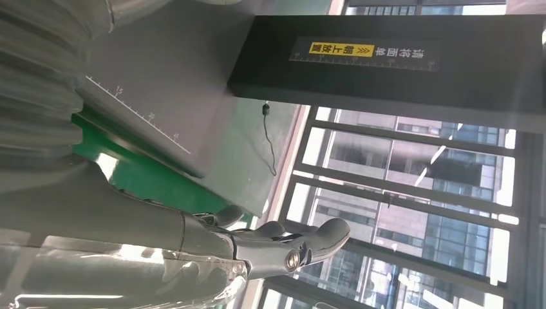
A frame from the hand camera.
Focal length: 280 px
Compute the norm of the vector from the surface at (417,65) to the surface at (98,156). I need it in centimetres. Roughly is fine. About 40 cm.
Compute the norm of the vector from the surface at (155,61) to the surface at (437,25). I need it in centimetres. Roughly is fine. About 36 cm.
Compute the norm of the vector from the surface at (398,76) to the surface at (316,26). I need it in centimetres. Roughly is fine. About 15 cm.
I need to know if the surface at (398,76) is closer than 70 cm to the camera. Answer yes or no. Yes.
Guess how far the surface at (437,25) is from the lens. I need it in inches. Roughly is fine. About 14 in.
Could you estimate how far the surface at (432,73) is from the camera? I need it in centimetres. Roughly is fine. About 34 cm.
